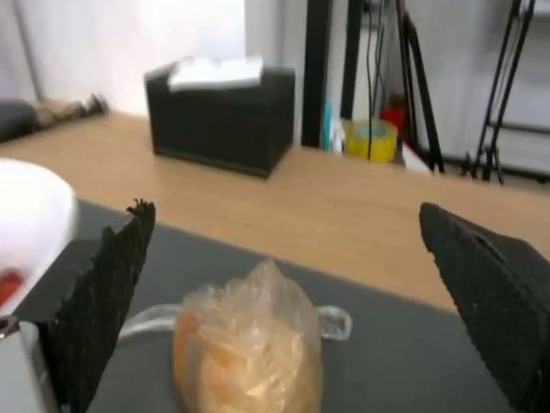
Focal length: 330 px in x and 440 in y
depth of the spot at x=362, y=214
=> about 0.396 metres
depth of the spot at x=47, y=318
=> about 0.069 metres
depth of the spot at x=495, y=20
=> about 2.173 metres
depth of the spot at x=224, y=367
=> about 0.176 metres
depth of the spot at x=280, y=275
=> about 0.208 metres
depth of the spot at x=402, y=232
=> about 0.369 metres
